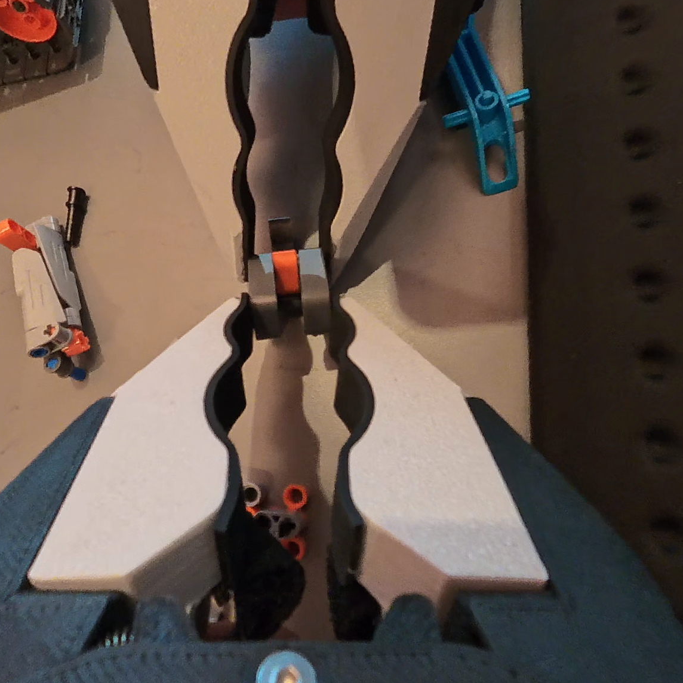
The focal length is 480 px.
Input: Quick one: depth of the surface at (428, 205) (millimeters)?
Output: About 178mm
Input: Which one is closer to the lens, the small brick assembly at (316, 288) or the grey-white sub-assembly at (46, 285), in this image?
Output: The small brick assembly
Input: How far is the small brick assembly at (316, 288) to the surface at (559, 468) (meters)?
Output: About 0.085m
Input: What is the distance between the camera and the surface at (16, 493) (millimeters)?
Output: About 68mm
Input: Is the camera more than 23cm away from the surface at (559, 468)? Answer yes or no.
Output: No
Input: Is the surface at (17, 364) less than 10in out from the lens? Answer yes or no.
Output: Yes
